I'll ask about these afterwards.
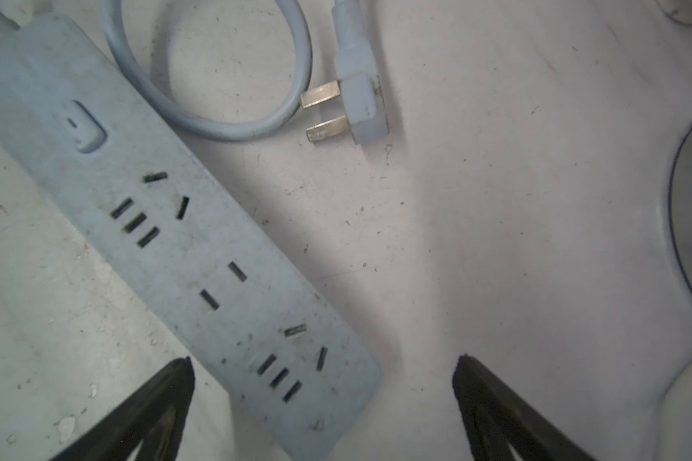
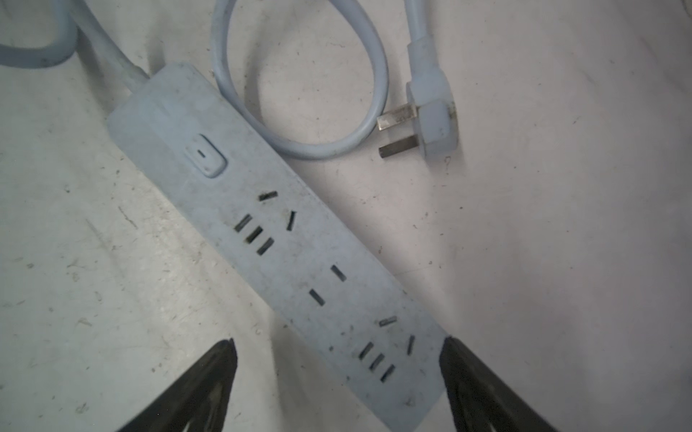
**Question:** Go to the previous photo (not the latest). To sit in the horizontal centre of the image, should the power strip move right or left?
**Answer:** right

